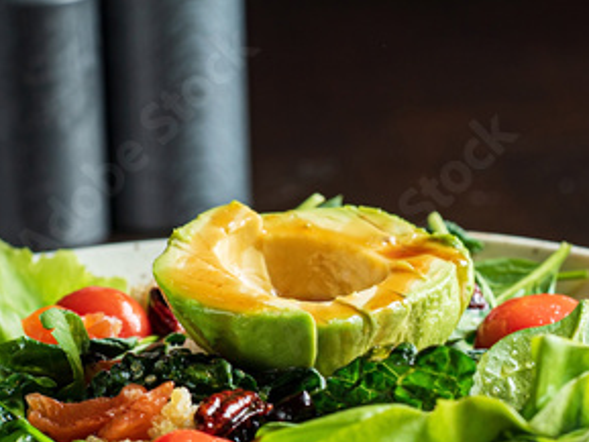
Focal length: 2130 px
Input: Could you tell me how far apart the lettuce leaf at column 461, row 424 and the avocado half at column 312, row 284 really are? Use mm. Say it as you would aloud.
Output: one hundred thirty millimetres
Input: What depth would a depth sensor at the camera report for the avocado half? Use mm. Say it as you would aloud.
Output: six hundred nine millimetres
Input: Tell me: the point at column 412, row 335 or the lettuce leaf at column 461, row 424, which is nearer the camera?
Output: the lettuce leaf at column 461, row 424
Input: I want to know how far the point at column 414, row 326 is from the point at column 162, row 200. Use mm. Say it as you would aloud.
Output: three hundred seventy-four millimetres
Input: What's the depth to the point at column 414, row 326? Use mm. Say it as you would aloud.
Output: five hundred seventy-three millimetres
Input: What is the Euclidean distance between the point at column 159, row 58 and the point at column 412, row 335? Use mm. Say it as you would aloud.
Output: three hundred seventy-three millimetres
